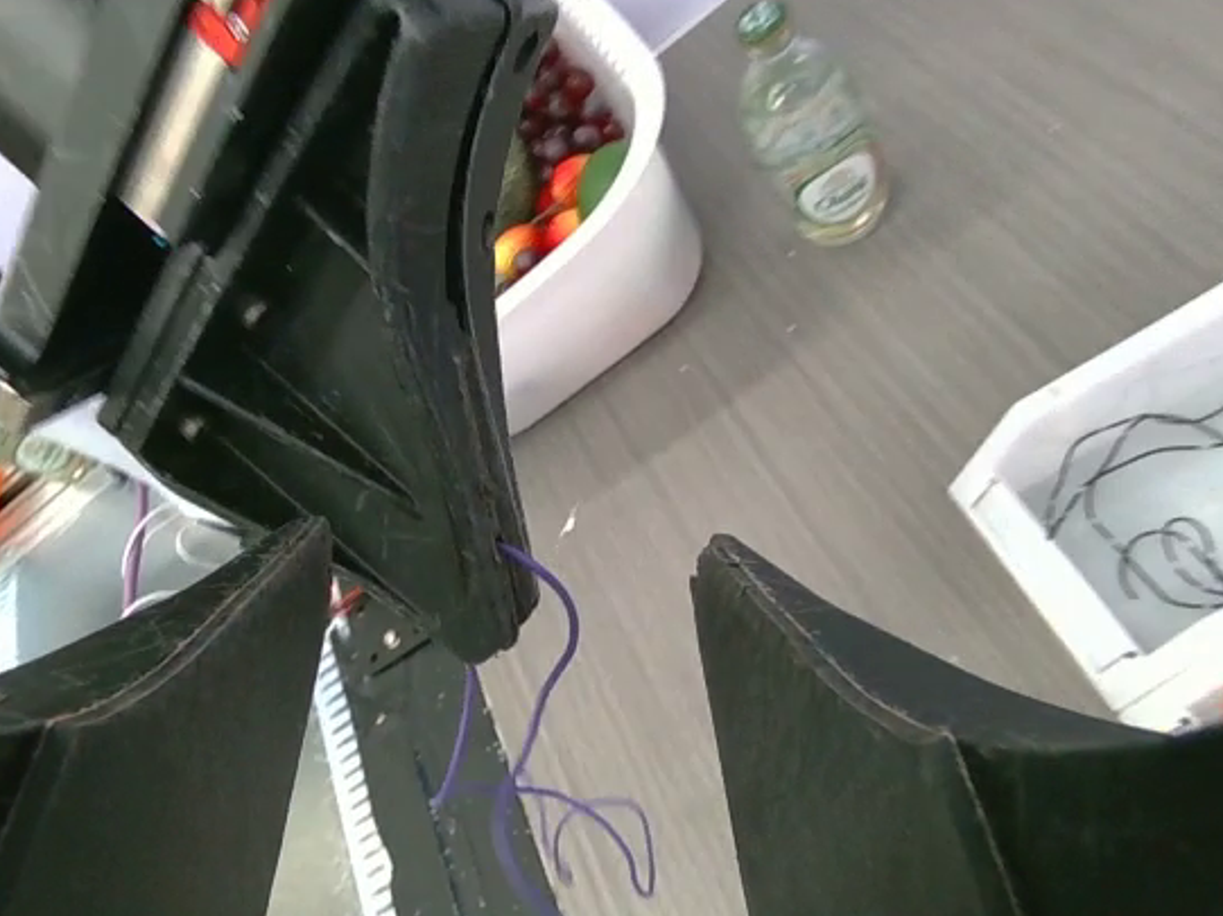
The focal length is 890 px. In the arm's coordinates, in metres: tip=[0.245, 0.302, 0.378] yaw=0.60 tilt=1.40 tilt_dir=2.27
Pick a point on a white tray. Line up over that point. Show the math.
White tray: pixel (1163, 661)
Where the gripper would land: (893, 787)
Offset right in the picture ≈ 0.118 m
Offset up in the picture ≈ 0.032 m
Picture right, in the arm's axes = (cos(yaw), sin(yaw)) = (cos(0.60), sin(0.60)) = (0.825, 0.565)
Picture up, in the arm's axes = (-sin(yaw), cos(yaw)) = (-0.565, 0.825)
Move = offset right × picture right + offset up × picture up = 0.118 × (0.825, 0.565) + 0.032 × (-0.565, 0.825) = (0.079, 0.093) m
New position = tip + move = (0.245, 0.302) + (0.079, 0.093) = (0.324, 0.395) m
Distance to move = √(0.079² + 0.093²) = 0.122 m
Lined up before the move (within 0.02 m)? 0.122 ≥ 0.02, so no
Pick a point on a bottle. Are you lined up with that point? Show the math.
Bottle: pixel (805, 121)
Where the gripper would land: (893, 787)
Offset right in the picture ≈ 0.036 m (measured in the arm's xy plane; from this camera angle, the point appears left of the landing spot)
Offset up in the picture ≈ 0.323 m
Picture right, in the arm's axes = (cos(yaw), sin(yaw)) = (cos(0.60), sin(0.60)) = (0.825, 0.565)
Picture up, in the arm's axes = (-sin(yaw), cos(yaw)) = (-0.565, 0.825)
Move = offset right × picture right + offset up × picture up = 0.036 × (0.825, 0.565) + 0.323 × (-0.565, 0.825) = (-0.153, 0.287) m
New position = tip + move = (0.245, 0.302) + (-0.153, 0.287) = (0.092, 0.589) m
Distance to move = √((-0.153)² + 0.287²) = 0.325 m
Lined up (within 0.02 m)? 0.325 ≥ 0.02, so no
